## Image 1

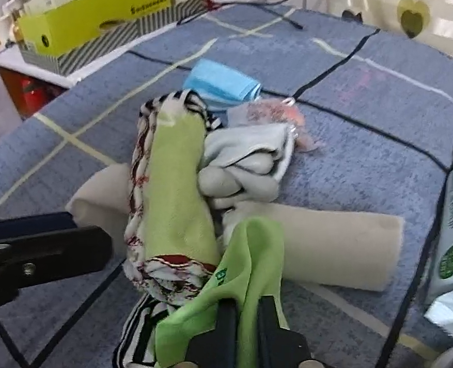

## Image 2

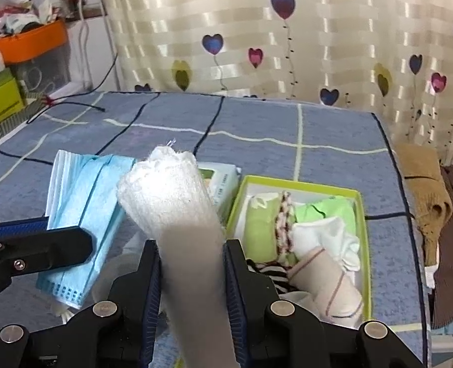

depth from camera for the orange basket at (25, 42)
The orange basket at (25, 42) appears at a camera distance of 0.619 m.

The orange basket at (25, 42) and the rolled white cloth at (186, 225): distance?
Taking depth into account, the orange basket at (25, 42) and the rolled white cloth at (186, 225) are 0.812 m apart.

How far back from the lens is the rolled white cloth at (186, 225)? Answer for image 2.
Looking through the camera, the rolled white cloth at (186, 225) is about 0.110 m away.

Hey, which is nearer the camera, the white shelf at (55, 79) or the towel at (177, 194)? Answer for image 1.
Of the white shelf at (55, 79) and the towel at (177, 194), the camera is closer to the towel.

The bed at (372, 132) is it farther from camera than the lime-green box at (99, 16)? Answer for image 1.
no

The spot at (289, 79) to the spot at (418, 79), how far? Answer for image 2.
As the crow flies, the spot at (289, 79) to the spot at (418, 79) is 0.318 m.

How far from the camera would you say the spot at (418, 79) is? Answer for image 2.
The spot at (418, 79) appears at a camera distance of 0.580 m.

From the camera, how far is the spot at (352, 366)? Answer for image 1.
The spot at (352, 366) has a depth from the camera of 0.140 m.

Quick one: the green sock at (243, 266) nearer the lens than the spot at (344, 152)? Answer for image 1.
yes

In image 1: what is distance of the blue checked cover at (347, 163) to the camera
The distance from the camera to the blue checked cover at (347, 163) is 0.242 m.

